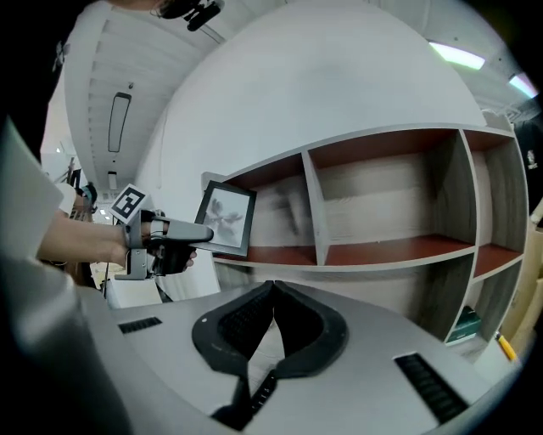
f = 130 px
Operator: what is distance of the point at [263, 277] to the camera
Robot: Roughly 17.0 in.
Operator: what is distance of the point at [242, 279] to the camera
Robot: Roughly 17.2 in.
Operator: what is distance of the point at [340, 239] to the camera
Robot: Roughly 12.0 in.
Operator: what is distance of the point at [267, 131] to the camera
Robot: Roughly 15.0 in.
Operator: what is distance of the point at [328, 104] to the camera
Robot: Roughly 11.1 in.
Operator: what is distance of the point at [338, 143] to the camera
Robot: Roughly 7.2 in.
